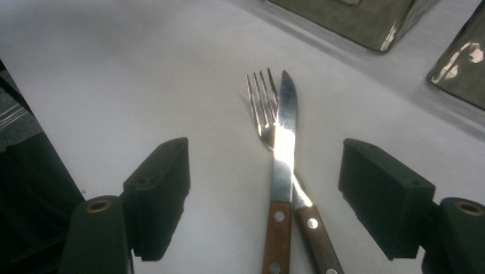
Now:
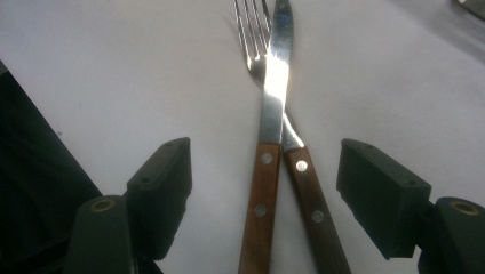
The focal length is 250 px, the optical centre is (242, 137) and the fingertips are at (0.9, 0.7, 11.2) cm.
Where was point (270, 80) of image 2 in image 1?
[279, 145]
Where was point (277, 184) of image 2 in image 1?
[290, 241]
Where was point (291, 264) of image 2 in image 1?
out of view
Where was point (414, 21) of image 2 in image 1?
[399, 96]
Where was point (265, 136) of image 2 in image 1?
[277, 195]
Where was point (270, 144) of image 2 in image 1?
[282, 203]
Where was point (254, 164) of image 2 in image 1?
[267, 222]
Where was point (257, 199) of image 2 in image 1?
[271, 257]
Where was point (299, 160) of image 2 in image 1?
[309, 218]
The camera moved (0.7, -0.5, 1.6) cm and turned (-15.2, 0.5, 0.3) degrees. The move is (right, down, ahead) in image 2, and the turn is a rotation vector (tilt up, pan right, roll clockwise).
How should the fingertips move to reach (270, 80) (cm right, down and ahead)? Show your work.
Match in image 1: (279, 145)
Lens distortion: small
With the camera's turn undone = (279, 145) rotated by (15.2, -0.5, -0.3) degrees = (278, 77)
Shift in x = 278 - 270 = 8 px, too small to triangulate
Depth by eye ≈ 15.1 cm
Right of the camera = (x - centre x) · depth / focal length = (270 - 242) · 15.1 / 250 = 1.7 cm
Down from the camera = (y - centre y) · depth / focal length = (80 - 137) · 15.1 / 250 = -3.4 cm
From the fingertips = (right, down, depth) - fingertips = (1.7, -3.4, 15.1) - (0.9, 0.7, 11.2) = (0.8, -4.1, 3.9) cm
Would the fingertips close on that exact spot? no
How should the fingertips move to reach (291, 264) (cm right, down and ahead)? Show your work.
Match in image 1: out of view, so can't triangulate
Depth by eye ≈ 13.0 cm
Right of the camera = (x - centre x) · depth / focal length = (291 - 242) · 13.0 / 250 = 2.5 cm
Down from the camera = (y - centre y) · depth / focal length = (264 - 137) · 13.0 / 250 = 6.6 cm
From the fingertips = (right, down, depth) - fingertips = (2.5, 6.6, 13.0) - (0.9, 0.7, 11.2) = (1.6, 5.9, 1.8) cm
Would the fingertips close on that exact spot? no
